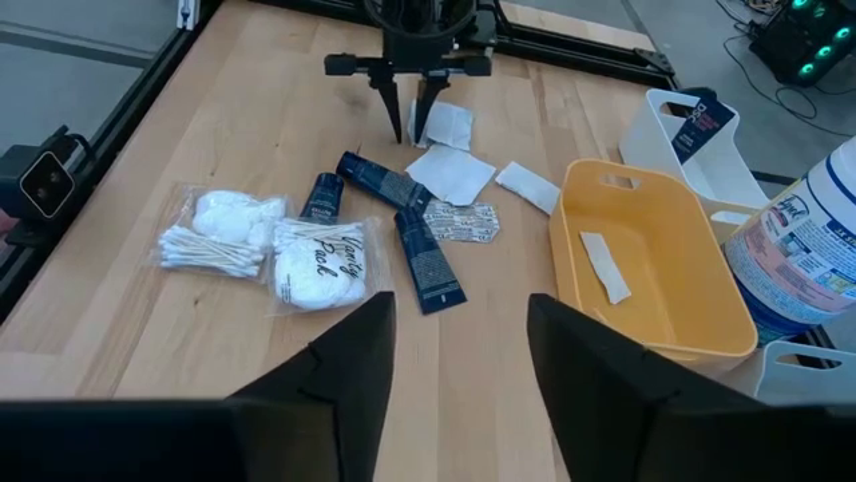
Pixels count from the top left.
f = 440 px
remaining stroke from the gripper tips to the yellow tray seen at (682,315): 27.5 centimetres
sideways move to the yellow tray seen at (682,315): Right 24.1 centimetres
the dark blue shave butter tube seen at (442,295) depth along approach from the gripper tips: 26.0 centimetres
